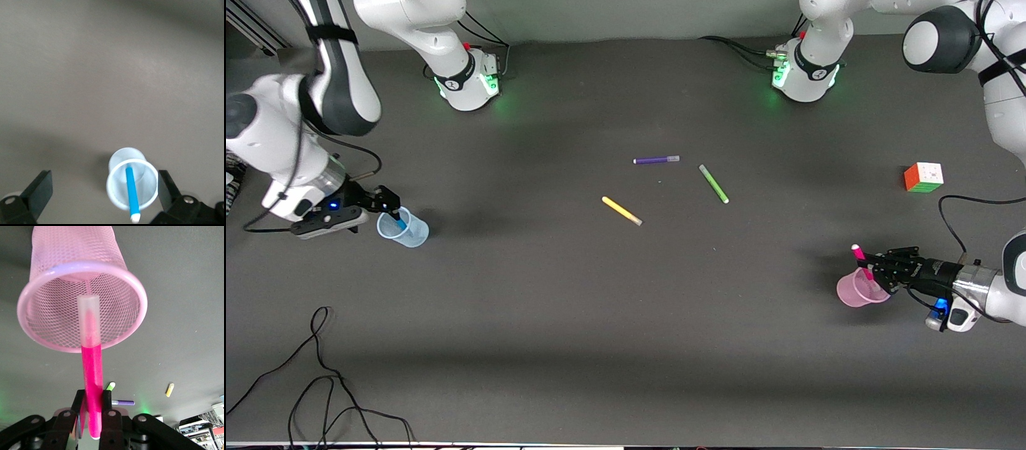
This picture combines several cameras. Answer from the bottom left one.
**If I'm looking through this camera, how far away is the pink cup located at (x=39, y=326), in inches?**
~5.3 inches

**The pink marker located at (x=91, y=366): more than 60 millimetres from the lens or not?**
Yes

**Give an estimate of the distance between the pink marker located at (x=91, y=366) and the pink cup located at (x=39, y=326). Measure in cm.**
~4.9 centimetres

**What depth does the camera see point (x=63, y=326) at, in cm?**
~16.0 centimetres

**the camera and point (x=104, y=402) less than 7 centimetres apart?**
No

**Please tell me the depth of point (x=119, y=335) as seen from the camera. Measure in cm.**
~15.4 centimetres

